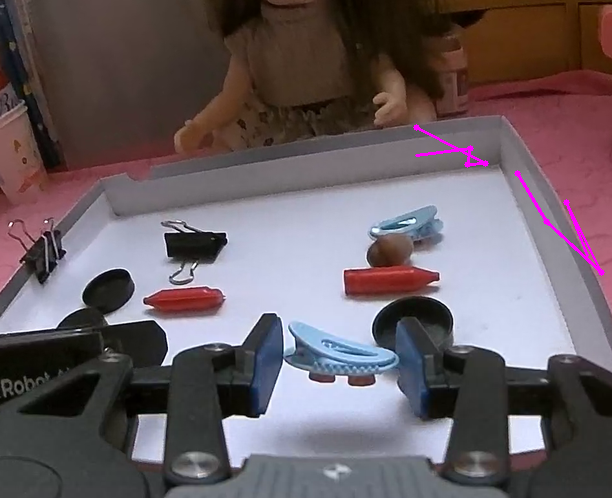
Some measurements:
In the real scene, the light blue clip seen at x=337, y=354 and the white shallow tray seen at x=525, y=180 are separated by 17.5 cm, point to point.
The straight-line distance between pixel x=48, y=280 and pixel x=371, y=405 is 22.5 cm.
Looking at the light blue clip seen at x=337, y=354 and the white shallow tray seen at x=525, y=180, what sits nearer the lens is the light blue clip.
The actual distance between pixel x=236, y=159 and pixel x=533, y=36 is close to 28.5 cm.
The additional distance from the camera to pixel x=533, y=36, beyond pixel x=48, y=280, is 8.1 cm.
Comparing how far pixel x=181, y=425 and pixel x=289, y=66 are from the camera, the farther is pixel x=289, y=66.
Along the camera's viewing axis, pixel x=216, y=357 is 9.8 cm out.
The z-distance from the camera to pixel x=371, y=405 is 18.1 cm.
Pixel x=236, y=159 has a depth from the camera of 32.9 cm.
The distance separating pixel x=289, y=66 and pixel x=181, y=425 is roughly 33.1 cm.
